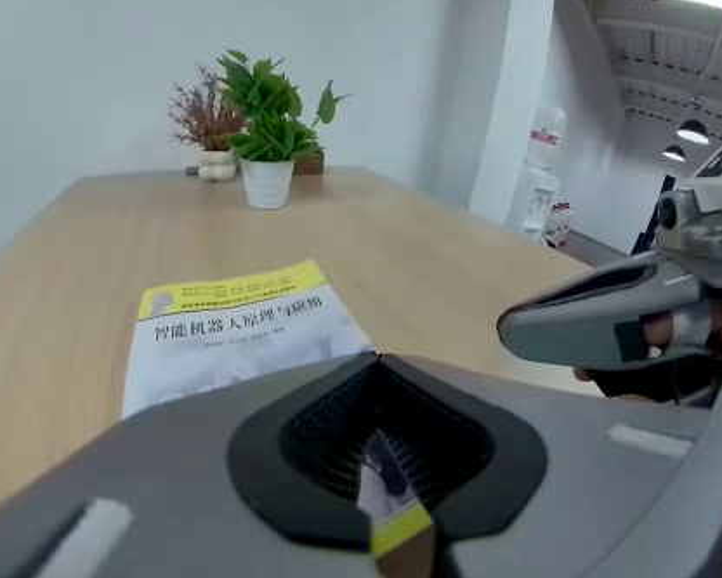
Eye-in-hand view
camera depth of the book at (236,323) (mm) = 224
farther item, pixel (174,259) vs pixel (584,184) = pixel (584,184)
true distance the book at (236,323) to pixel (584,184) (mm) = 4788
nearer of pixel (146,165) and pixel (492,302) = pixel (492,302)
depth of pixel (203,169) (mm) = 570
